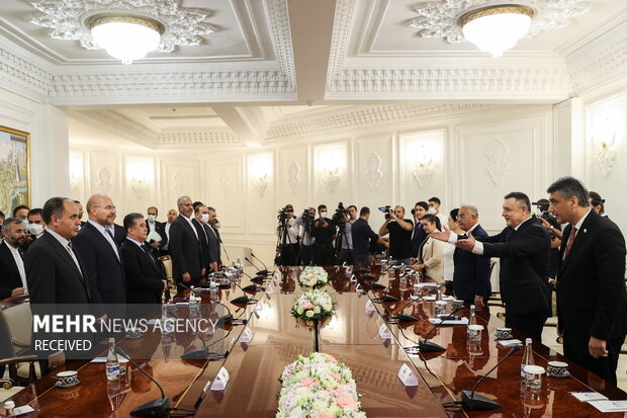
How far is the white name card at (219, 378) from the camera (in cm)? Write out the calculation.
Edge pixels: (225, 368), (211, 390)
True size across the line of sight ≈ 10.3 cm
Size in the image = √((225 − 211)² + (390 − 368)²) = 26 px
Focal length ≈ 500 px
Distance from the camera = focal length × true size ÷ size in the image = 500 × 10.3 ÷ 26 = 198.1 cm
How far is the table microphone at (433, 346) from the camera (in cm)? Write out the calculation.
Edge pixels: (463, 307), (420, 352)
True size across the line of sight ≈ 31.1 cm
Size in the image = √((463 − 420)² + (352 − 307)²) = 62 px
Distance from the camera = focal length × true size ÷ size in the image = 500 × 31.1 ÷ 62 = 250.8 cm
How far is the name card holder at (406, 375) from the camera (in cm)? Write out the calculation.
Edge pixels: (402, 364), (417, 386)
True size across the line of sight ≈ 10.3 cm
Size in the image = √((417 − 402)² + (386 − 364)²) = 27 px
Distance from the camera = focal length × true size ÷ size in the image = 500 × 10.3 ÷ 27 = 190.7 cm
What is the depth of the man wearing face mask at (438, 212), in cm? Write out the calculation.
Edge pixels: (431, 197), (444, 226)
True size across the line of sight ≈ 43.5 cm
Size in the image = √((444 − 431)² + (226 − 197)²) = 32 px
Distance from the camera = focal length × true size ÷ size in the image = 500 × 43.5 ÷ 32 = 679.7 cm
